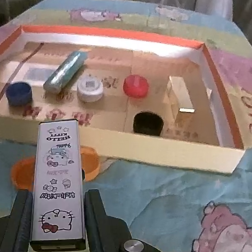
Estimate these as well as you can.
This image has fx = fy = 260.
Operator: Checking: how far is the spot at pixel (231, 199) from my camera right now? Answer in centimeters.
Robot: 21.2 centimeters
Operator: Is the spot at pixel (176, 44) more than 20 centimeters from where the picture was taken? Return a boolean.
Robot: true
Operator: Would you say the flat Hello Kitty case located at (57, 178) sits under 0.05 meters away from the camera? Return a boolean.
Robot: false
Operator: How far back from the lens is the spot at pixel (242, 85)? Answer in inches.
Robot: 14.5 inches
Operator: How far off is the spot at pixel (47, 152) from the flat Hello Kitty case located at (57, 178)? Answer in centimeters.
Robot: 1.9 centimeters
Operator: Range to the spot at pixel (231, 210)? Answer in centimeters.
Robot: 20.4 centimeters
